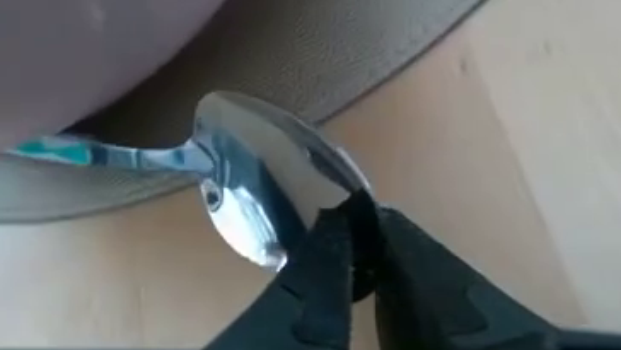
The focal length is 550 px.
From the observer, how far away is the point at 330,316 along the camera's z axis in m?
0.065

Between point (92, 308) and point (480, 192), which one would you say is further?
point (92, 308)

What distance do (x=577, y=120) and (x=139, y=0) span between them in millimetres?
94

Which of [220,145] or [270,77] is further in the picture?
[270,77]

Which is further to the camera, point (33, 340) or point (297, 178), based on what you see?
point (33, 340)

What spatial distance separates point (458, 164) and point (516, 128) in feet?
0.049

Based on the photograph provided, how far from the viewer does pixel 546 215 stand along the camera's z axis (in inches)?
4.52

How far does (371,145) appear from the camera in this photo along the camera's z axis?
13.1cm

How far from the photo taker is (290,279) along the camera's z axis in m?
0.076

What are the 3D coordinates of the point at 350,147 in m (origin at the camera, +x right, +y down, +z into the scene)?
(0.010, -0.007, 0.133)

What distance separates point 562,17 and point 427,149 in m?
0.044

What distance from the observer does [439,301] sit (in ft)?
0.227

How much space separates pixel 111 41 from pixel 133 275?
0.064 metres

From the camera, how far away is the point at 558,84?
12.2 centimetres

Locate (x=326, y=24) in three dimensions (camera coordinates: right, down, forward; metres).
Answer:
(0.004, -0.040, 0.145)

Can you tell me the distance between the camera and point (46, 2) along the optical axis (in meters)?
0.087

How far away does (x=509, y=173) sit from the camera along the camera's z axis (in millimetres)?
120

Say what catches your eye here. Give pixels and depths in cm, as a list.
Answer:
- spoon [256, 188]: 11.6 cm
